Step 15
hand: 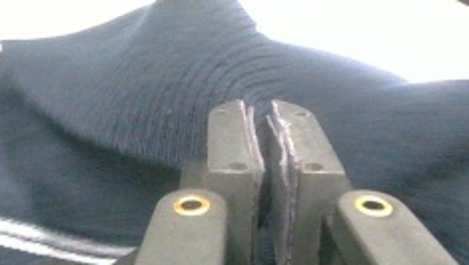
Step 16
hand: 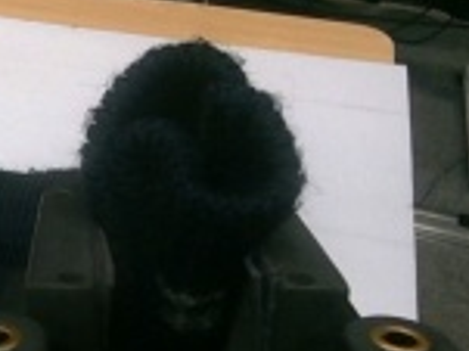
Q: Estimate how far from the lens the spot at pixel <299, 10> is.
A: 197.6cm
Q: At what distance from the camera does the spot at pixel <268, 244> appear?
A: 8.9cm
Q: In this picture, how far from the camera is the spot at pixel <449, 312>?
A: 122.2cm
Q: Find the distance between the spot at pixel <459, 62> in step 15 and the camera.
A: 36.6cm
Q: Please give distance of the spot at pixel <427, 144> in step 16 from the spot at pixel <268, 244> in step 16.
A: 157.2cm
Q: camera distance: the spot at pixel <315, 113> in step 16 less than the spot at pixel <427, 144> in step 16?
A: Yes
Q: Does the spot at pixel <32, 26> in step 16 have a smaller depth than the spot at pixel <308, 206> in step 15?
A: No
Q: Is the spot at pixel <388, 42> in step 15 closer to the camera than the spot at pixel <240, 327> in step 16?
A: No
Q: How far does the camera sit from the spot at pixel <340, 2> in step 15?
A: 40.4cm
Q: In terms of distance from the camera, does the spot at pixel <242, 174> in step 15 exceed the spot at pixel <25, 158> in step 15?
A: No
